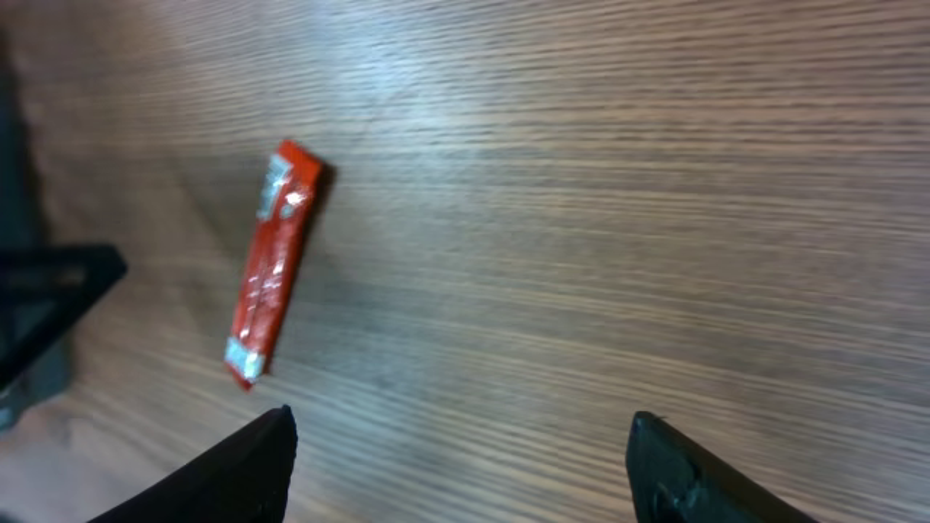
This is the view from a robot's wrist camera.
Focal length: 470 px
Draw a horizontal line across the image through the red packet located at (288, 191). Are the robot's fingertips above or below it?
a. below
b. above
a
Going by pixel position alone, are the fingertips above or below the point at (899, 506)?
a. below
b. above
b
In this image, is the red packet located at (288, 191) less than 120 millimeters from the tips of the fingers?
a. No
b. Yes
a
